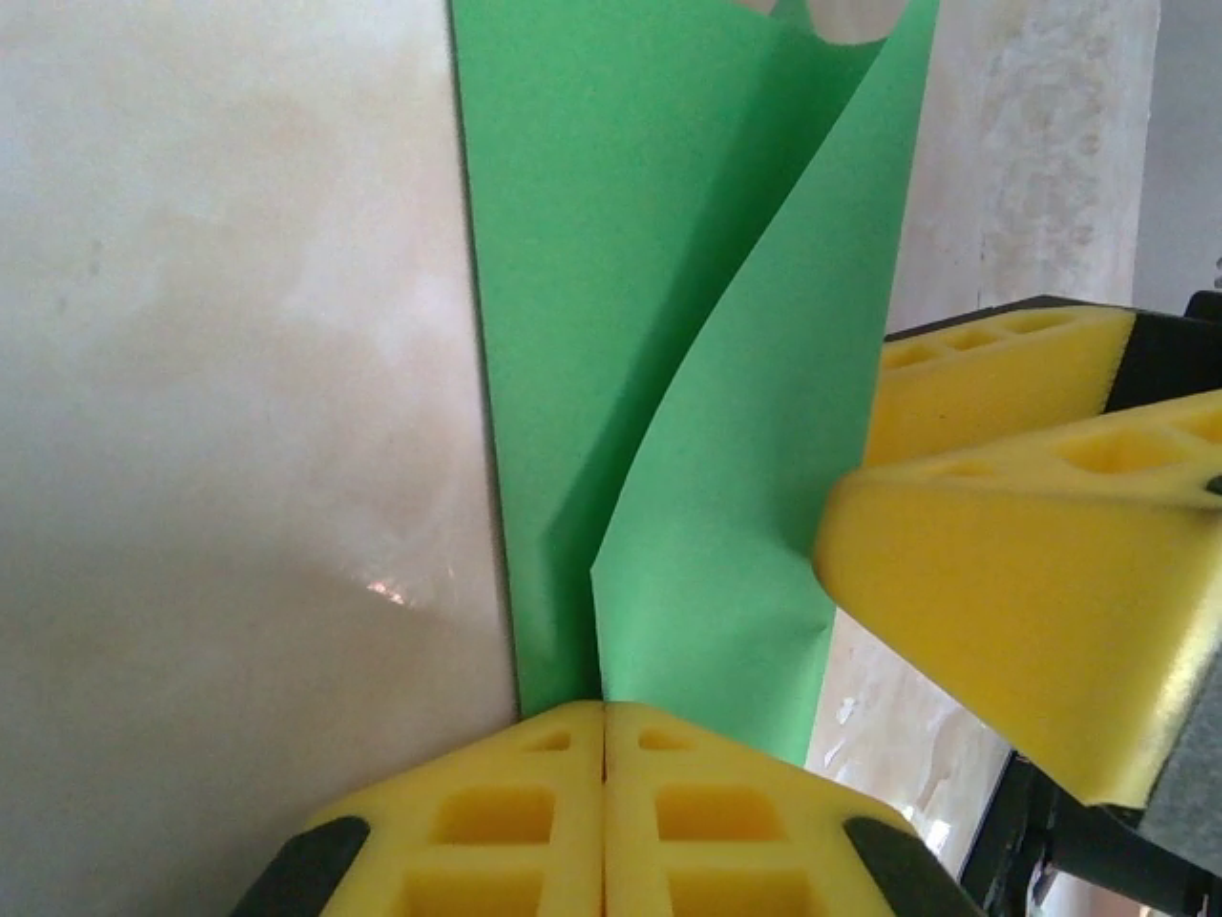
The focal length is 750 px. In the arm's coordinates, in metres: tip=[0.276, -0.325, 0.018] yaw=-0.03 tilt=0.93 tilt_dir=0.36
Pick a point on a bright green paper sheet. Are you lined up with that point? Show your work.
Bright green paper sheet: pixel (642, 134)
Going straight down, the gripper lands at: (570, 725)
Offset right in the picture ~ 0.005 m
Offset up in the picture ~ 0.072 m
Picture right, in the arm's axes = (cos(yaw), sin(yaw)) = (cos(-0.03), sin(-0.03)) = (1.000, -0.030)
Picture up, in the arm's axes = (-sin(yaw), cos(yaw)) = (0.030, 1.000)
Move = offset right * picture right + offset up * picture up = 0.005 * (1.000, -0.030) + 0.072 * (0.030, 1.000) = (0.007, 0.072) m
Target = tip + move = (0.276, -0.325) + (0.007, 0.072) = (0.283, -0.253) m
Length of the move = sqrt(0.007**2 + 0.072**2) = 0.072 m
Lined up (within 0.02 m)? 0.072 >= 0.02, so no
